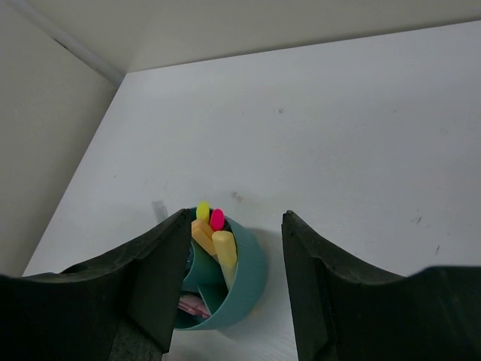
The remaining forward travel before the fingers are even with the bowl at x=248, y=277 is 5.3 cm.
Taken left-right from the claw, the bowl at x=248, y=277 is located 0.7 cm to the right.
